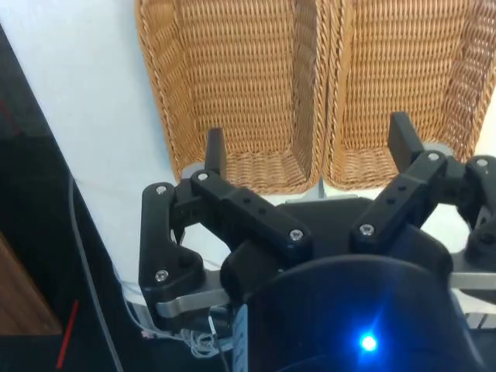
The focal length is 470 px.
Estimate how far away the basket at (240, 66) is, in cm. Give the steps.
Real size: about 19.7 cm
Opposite edges: (155, 96), (325, 96)
Size in pixels = 325 - 155 = 170 px
Distance = focal length * real size / size in pixels = 470 * 19.7 / 170 = 54.5 cm
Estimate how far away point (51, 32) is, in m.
0.56
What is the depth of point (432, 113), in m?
0.62
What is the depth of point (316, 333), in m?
0.10
